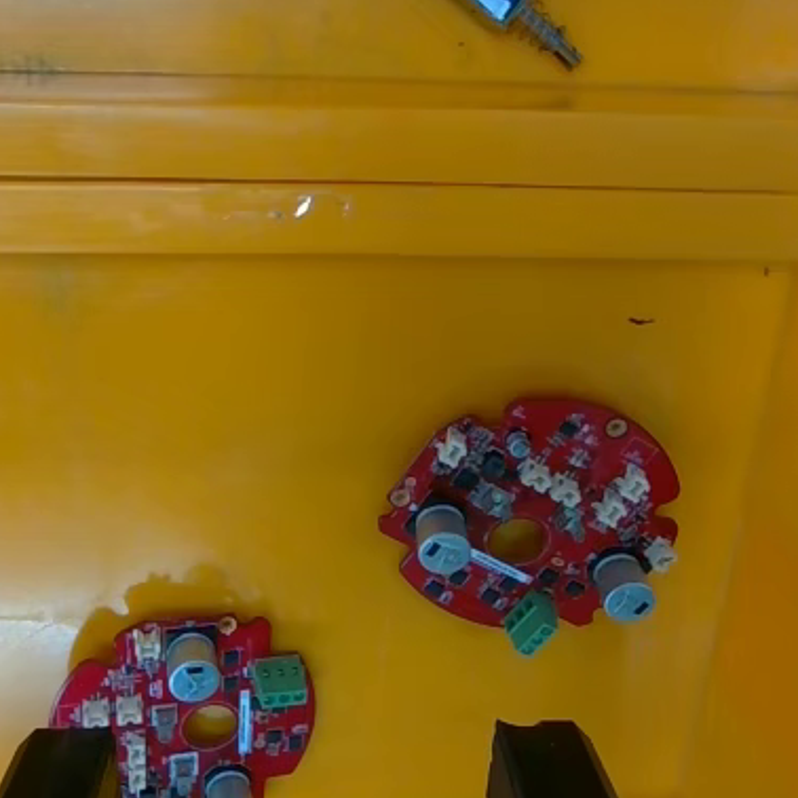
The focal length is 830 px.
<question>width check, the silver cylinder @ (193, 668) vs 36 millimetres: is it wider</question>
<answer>nope</answer>
